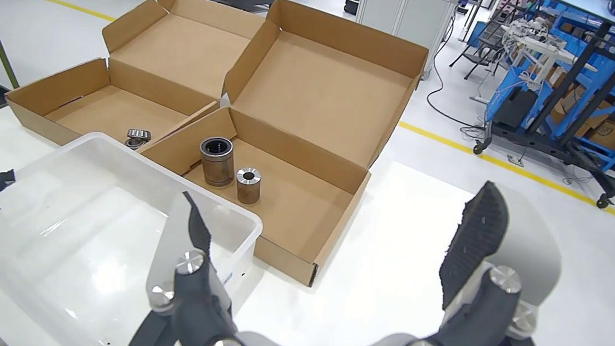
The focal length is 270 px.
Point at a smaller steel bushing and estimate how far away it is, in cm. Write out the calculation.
Pixel: (249, 185)
Endpoints: (248, 167), (248, 204)
Span in pixels = 204 − 167 = 37 px
Real span ≈ 6.1 cm
Distance = focal length × real span ÷ span in pixels = 270 × 6.1 ÷ 37 = 44.5 cm
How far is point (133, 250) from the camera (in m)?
0.360
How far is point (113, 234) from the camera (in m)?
0.369
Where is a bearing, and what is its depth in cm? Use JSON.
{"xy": [137, 136], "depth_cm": 47.3}
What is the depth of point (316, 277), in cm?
38.1
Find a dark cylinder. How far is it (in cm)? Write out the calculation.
Pixel: (217, 162)
Endpoints: (215, 137), (221, 186)
Span in pixels = √((221 − 215)² + (186 − 137)²) = 49 px
Real span ≈ 8.4 cm
Distance = focal length × real span ÷ span in pixels = 270 × 8.4 ÷ 49 = 46.3 cm
